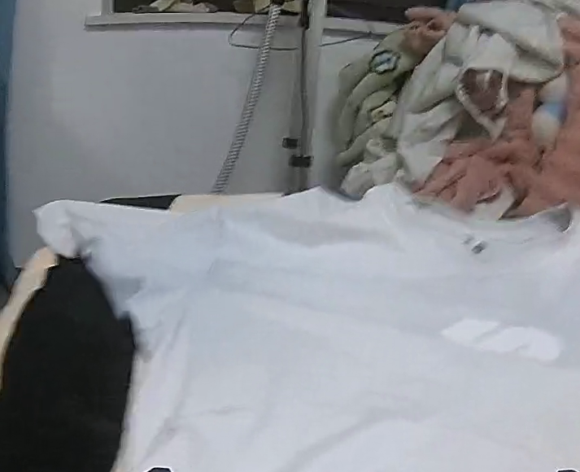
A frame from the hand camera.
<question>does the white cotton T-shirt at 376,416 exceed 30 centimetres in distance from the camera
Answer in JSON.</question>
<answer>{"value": true}</answer>
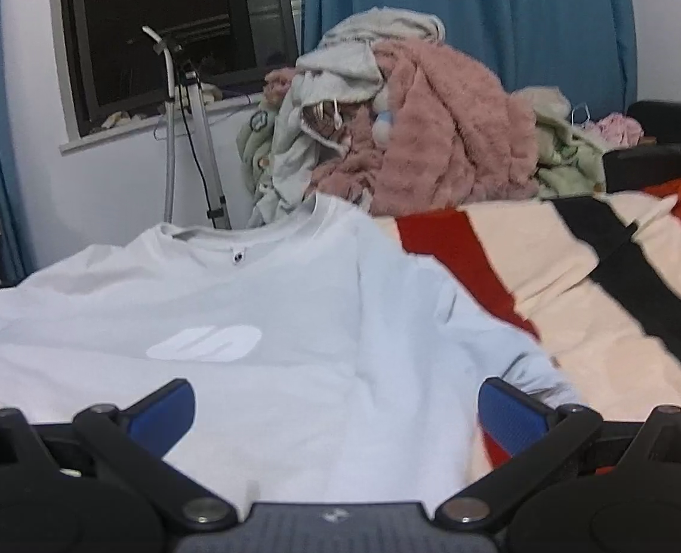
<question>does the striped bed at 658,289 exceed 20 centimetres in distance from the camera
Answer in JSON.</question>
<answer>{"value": true}</answer>
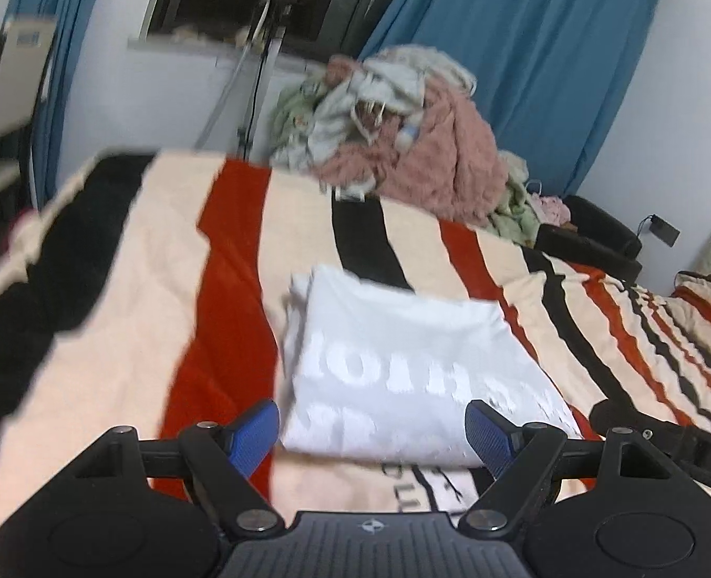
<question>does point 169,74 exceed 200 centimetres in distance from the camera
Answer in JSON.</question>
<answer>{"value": false}</answer>
